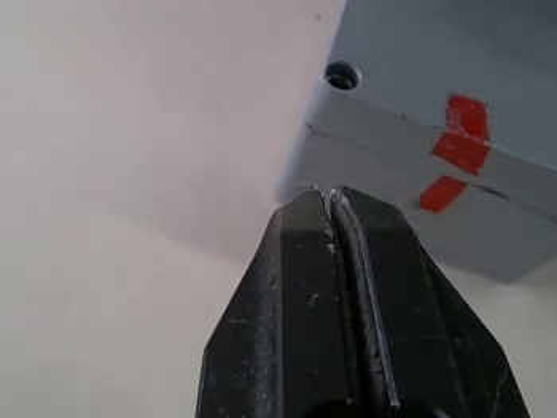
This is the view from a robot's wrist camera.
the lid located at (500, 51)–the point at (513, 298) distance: 7.1 centimeters
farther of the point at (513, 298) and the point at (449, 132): the point at (513, 298)
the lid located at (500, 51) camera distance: 14.8 centimeters
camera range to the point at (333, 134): 14.1 centimeters
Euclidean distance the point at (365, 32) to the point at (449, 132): 3.0 centimeters
